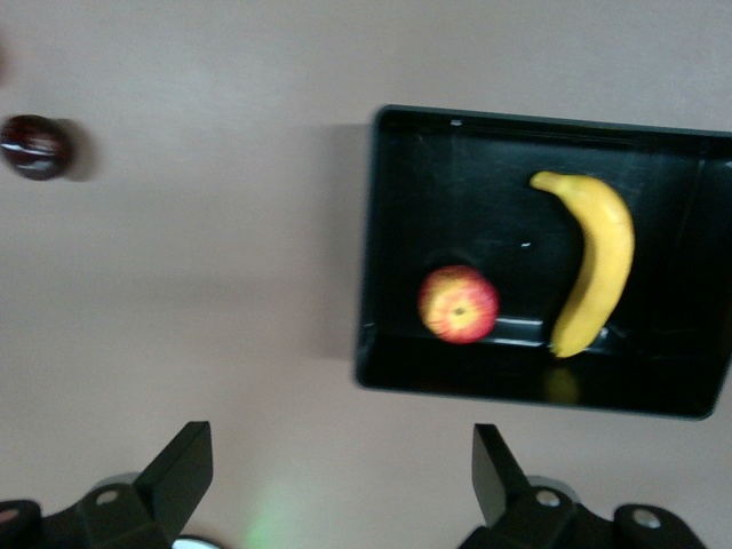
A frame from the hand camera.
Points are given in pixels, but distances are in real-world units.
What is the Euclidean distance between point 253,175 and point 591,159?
around 33.2 cm
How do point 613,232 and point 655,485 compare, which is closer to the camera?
point 613,232
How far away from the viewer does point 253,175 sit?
around 44.9 cm
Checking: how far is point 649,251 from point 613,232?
around 7.9 cm
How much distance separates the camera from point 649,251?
around 44.5 cm
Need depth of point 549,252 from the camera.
around 45.4 cm
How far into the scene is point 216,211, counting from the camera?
around 46.3 cm
